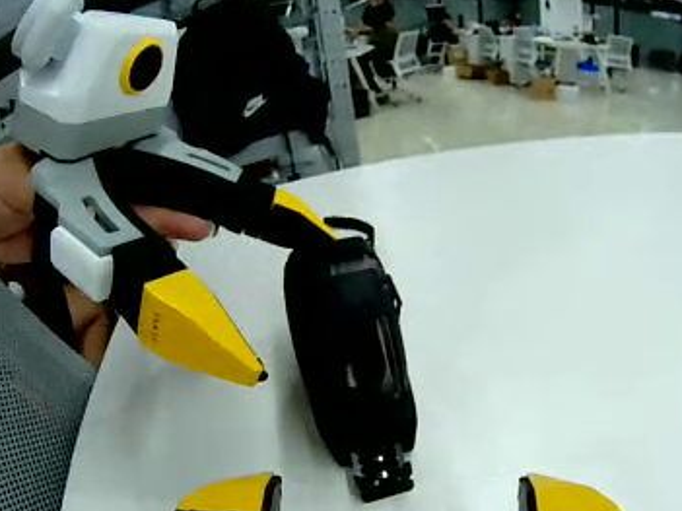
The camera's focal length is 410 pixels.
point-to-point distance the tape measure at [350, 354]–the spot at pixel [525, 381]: 10.5 cm
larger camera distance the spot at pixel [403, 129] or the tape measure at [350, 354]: the spot at pixel [403, 129]
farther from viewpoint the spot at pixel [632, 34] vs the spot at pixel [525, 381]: the spot at pixel [632, 34]
